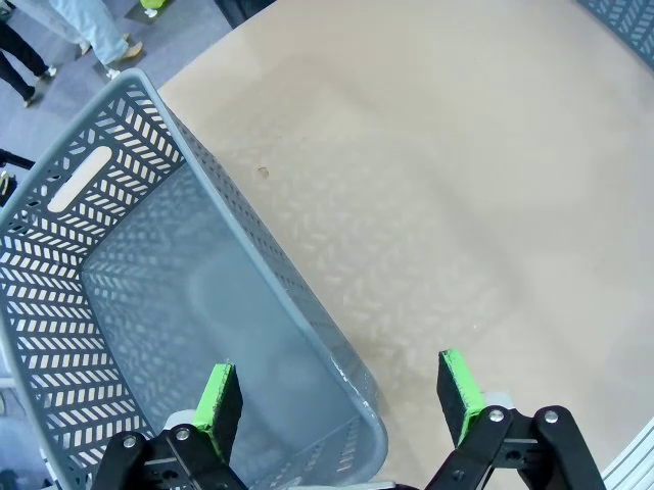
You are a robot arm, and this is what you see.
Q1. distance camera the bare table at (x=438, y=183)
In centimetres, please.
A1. 29.1 centimetres.

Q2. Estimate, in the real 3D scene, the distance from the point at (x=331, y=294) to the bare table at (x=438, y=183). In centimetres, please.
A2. My estimate is 12.6 centimetres.

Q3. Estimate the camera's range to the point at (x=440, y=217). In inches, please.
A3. About 11.2 inches.

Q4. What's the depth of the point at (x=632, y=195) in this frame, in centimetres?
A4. The point at (x=632, y=195) sits about 25.1 centimetres away.

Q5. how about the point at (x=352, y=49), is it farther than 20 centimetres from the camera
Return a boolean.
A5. True

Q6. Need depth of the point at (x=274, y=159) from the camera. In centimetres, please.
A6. Looks like 32.7 centimetres.

